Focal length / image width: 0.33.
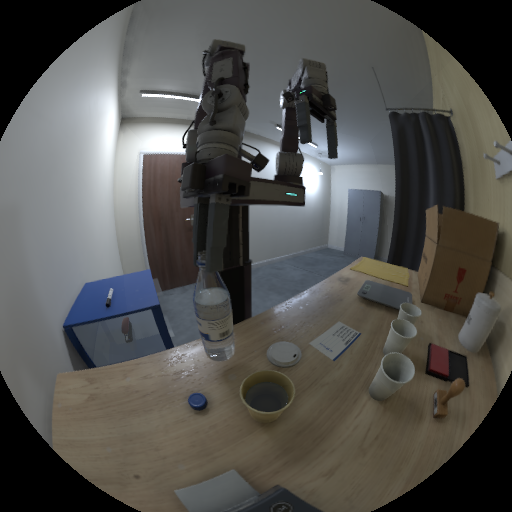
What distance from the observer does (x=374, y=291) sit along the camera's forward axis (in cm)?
50.6

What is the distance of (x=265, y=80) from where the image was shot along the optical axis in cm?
106.7

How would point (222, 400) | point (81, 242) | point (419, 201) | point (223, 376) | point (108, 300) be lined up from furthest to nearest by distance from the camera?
point (419, 201)
point (81, 242)
point (108, 300)
point (223, 376)
point (222, 400)

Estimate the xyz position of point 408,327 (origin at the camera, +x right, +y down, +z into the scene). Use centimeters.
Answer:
(34.2, 16.0, 24.5)

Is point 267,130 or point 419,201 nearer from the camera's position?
point 419,201

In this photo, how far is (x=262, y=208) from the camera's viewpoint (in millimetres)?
3086

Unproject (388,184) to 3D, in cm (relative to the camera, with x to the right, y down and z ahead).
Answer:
(341.5, -184.3, 313.9)

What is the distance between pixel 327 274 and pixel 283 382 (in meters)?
3.059

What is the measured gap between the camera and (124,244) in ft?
5.781

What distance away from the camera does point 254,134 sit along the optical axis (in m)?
2.558

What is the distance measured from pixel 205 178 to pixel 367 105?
2.422 meters

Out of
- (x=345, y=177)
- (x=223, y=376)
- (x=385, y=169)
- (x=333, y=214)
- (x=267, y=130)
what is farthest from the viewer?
(x=333, y=214)

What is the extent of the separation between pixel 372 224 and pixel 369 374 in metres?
4.265

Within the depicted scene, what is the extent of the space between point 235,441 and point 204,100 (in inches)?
19.96

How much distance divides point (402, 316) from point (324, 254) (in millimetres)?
4235

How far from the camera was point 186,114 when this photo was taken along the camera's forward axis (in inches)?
64.72

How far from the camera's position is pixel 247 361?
292 mm

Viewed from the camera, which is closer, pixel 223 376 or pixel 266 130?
pixel 223 376

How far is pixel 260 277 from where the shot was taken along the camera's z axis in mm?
2864

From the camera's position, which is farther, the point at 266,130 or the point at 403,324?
the point at 266,130

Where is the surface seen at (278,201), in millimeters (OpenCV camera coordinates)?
(72, -174, 517)

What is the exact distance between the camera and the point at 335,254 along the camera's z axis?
168.12 inches

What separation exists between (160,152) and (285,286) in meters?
2.681
